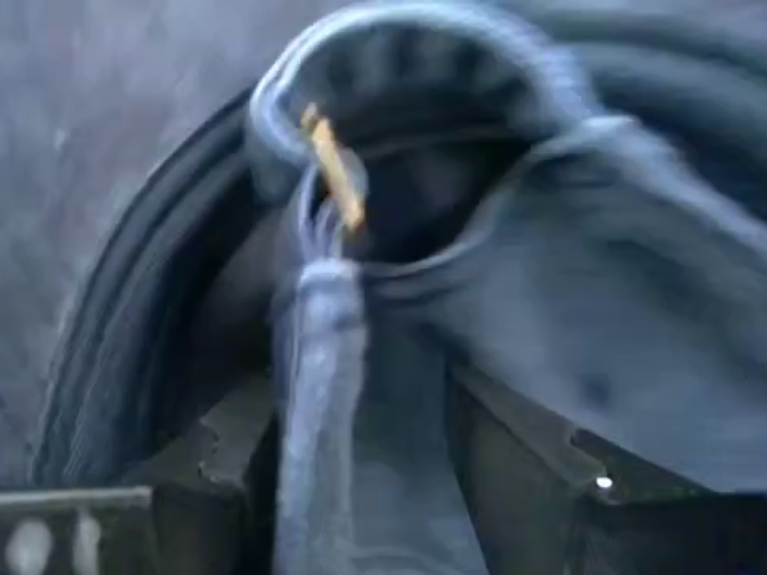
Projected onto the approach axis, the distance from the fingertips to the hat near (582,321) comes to 2.8 centimeters.
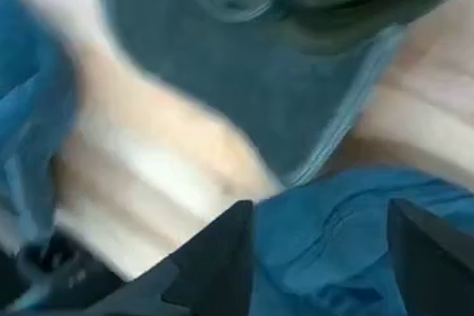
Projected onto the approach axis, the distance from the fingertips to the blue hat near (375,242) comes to 10.2 centimeters.
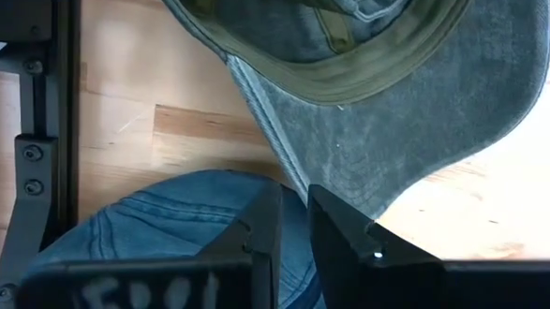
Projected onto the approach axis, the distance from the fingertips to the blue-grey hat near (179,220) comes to 6.4 centimeters.
